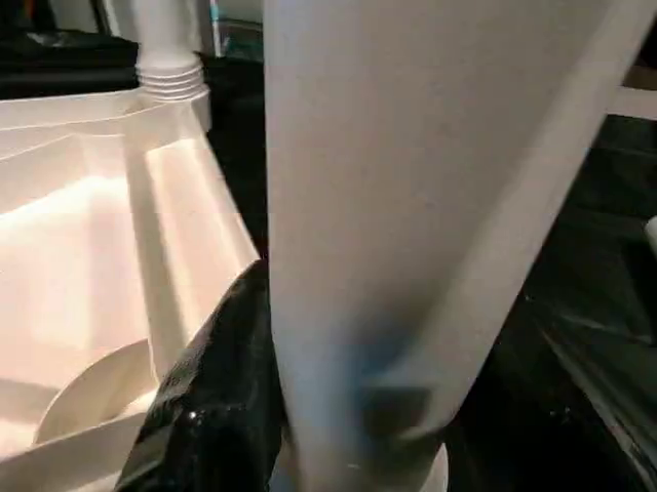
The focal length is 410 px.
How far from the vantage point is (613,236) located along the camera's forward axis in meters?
0.239

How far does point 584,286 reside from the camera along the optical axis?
0.208 m

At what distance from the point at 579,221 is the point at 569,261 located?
0.044 metres

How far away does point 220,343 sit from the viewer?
0.066 m

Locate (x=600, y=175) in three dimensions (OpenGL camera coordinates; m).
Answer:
(0.203, 0.052, -0.292)

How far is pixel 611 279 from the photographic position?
0.695 feet

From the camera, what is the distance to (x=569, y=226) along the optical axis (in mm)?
246

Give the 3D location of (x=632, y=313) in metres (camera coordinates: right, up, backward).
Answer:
(0.151, -0.034, -0.193)

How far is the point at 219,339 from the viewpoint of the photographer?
0.067m

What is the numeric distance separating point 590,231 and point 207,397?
26.0 cm

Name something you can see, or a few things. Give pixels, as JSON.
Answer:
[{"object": "upright leg", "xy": [411, 205]}]

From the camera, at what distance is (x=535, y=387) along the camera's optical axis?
62 mm

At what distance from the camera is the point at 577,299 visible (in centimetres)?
20.0
